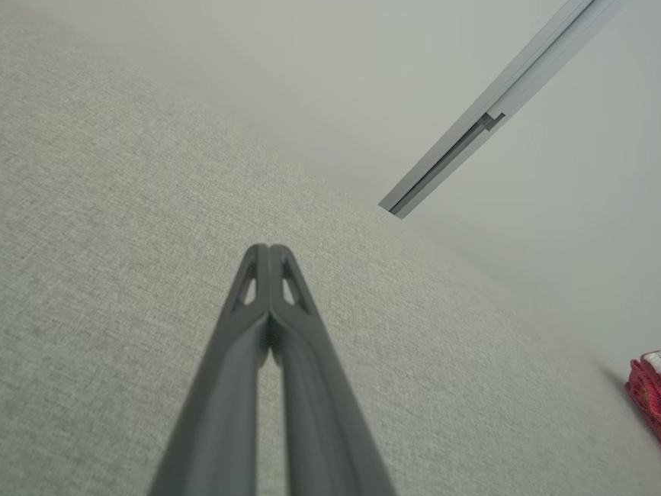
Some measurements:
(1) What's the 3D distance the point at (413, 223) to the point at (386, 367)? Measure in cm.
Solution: 59.7
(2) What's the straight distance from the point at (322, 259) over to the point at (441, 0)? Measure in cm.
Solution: 50.9
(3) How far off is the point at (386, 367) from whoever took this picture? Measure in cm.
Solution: 24.7
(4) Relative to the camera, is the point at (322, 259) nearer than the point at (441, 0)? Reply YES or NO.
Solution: YES
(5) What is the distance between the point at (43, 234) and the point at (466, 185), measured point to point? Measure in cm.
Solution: 72.2
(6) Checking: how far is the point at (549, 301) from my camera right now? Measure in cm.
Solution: 91.6
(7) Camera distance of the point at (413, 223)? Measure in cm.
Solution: 81.5
